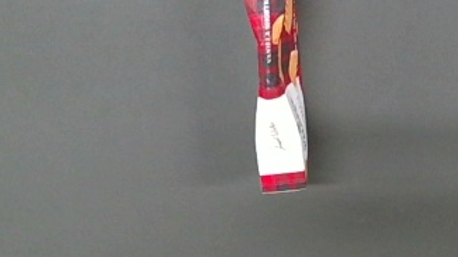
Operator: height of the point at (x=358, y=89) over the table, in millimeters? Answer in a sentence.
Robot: Its height is 0 mm.
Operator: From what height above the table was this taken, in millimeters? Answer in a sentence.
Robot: The camera is at 566 mm.
